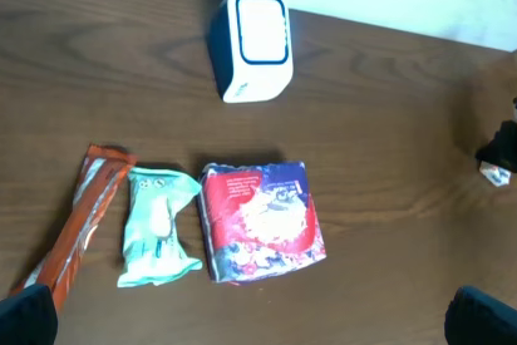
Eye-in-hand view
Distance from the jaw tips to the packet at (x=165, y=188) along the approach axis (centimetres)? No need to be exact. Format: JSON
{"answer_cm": 29}
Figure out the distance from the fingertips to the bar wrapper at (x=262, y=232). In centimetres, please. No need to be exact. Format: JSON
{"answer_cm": 34}
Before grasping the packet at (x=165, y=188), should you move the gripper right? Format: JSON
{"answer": false}
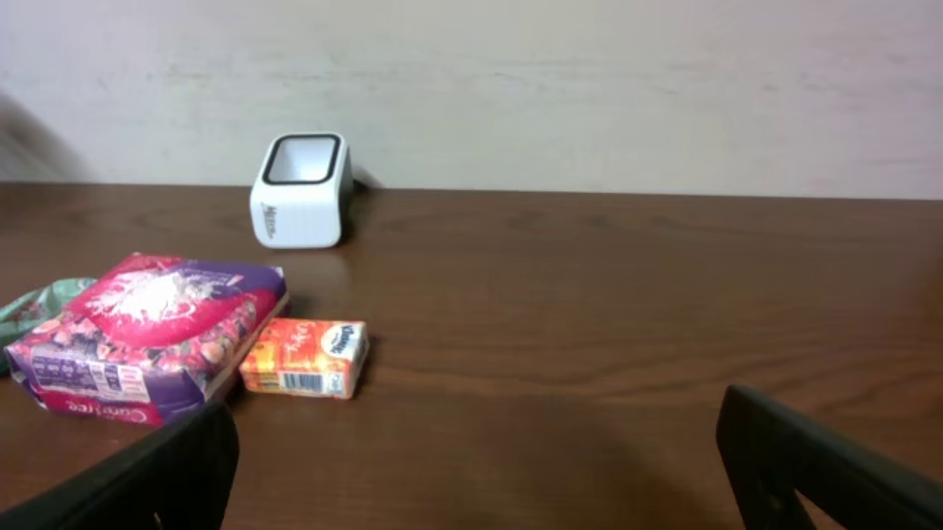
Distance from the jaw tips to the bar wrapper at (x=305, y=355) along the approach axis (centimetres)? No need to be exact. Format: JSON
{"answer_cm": 18}
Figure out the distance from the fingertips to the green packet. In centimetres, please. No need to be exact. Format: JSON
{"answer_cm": 41}
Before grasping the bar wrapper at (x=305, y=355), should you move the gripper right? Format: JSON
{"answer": false}
